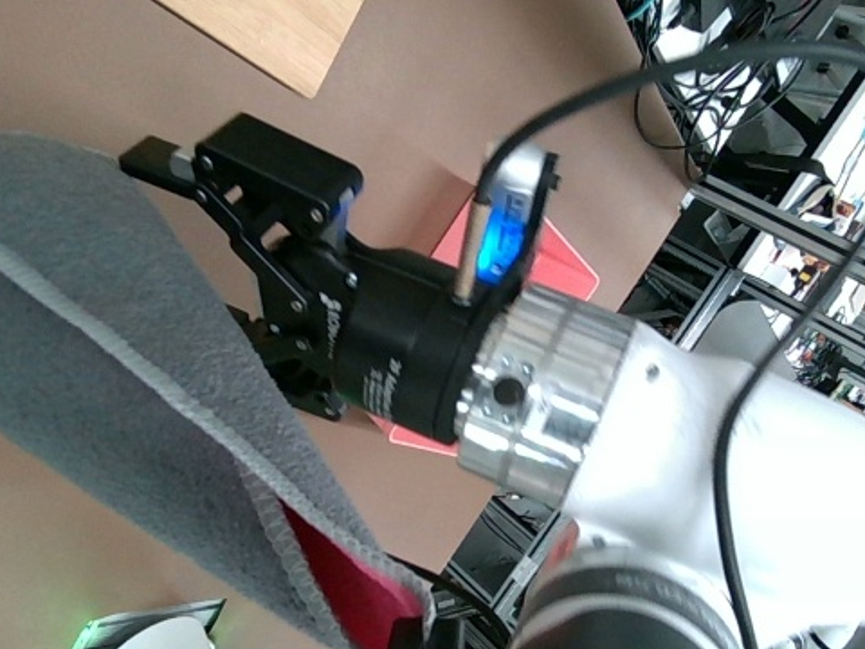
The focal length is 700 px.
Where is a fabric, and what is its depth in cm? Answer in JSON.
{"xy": [54, 307], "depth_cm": 20.4}
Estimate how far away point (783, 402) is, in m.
0.299
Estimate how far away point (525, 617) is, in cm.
29.6
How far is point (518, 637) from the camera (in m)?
0.287
